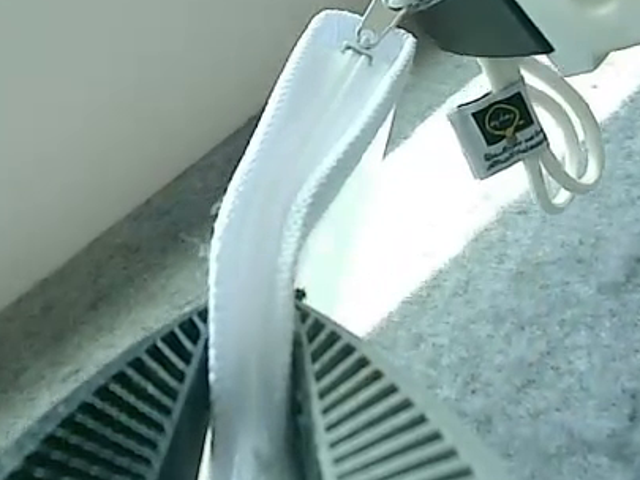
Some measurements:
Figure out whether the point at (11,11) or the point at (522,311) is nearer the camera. point at (522,311)
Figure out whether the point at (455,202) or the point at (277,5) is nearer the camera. point at (455,202)
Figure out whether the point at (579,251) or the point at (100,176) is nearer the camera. point at (579,251)
